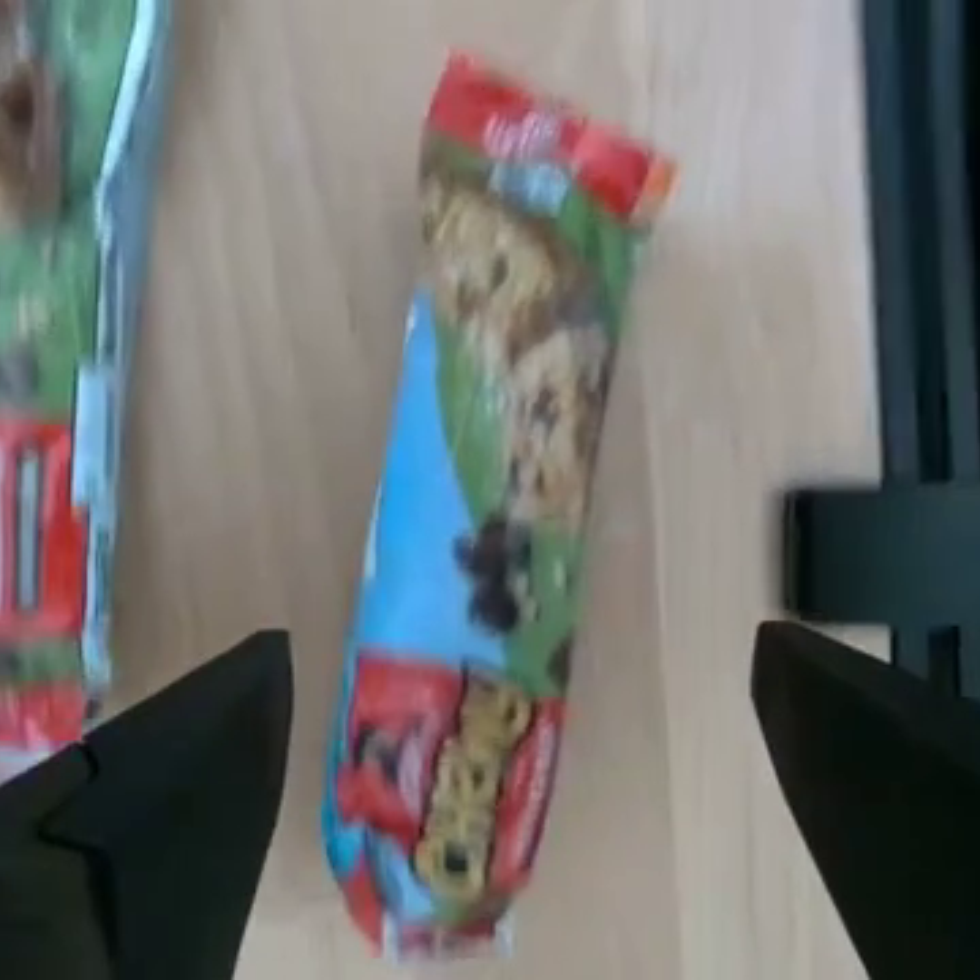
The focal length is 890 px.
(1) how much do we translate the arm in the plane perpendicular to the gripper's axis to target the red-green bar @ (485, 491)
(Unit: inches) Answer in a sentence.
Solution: To center the red-green bar @ (485, 491) on the tool axis, the gripper moves 0.1 in to the left and 0.6 in up.
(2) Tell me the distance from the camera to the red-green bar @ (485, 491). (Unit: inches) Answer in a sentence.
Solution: The distance between the lens and the red-green bar @ (485, 491) is 4.8 in.
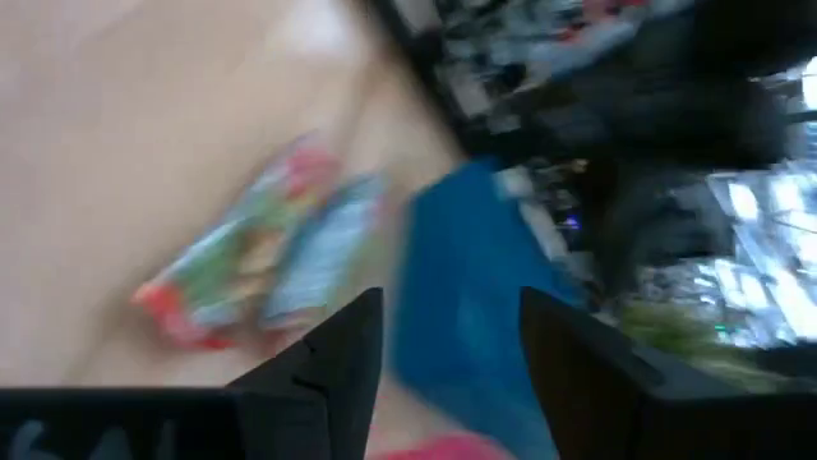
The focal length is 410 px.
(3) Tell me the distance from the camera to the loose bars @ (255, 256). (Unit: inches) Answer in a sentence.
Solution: The distance between the lens and the loose bars @ (255, 256) is 6.9 in.
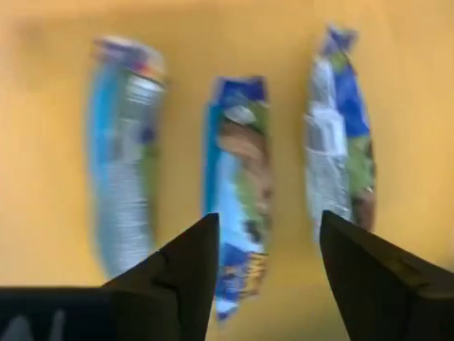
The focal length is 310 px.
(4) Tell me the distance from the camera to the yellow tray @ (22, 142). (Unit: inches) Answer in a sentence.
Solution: The distance between the lens and the yellow tray @ (22, 142) is 6.1 in.
